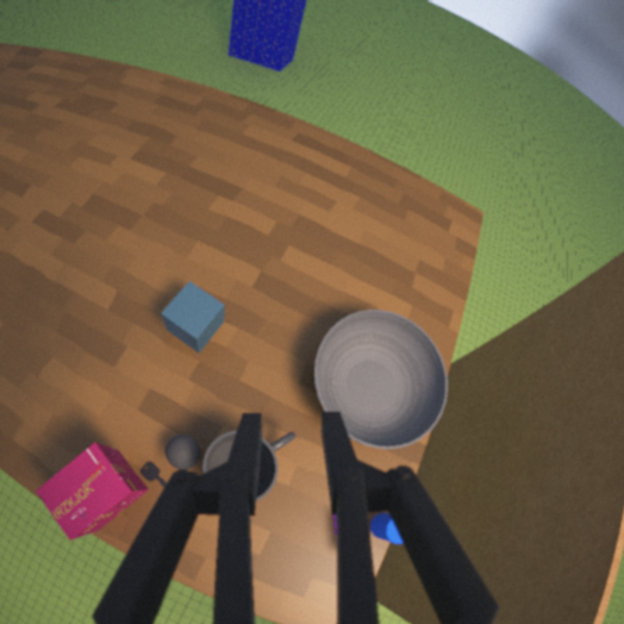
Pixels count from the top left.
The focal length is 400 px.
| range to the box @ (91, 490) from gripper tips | 0.31 m. |
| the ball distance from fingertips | 0.32 m. |
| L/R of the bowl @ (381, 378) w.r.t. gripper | Right. |
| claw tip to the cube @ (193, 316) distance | 0.35 m. |
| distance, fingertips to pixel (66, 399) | 0.44 m. |
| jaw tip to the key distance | 0.37 m. |
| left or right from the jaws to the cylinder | Right. |
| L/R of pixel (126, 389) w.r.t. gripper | Left. |
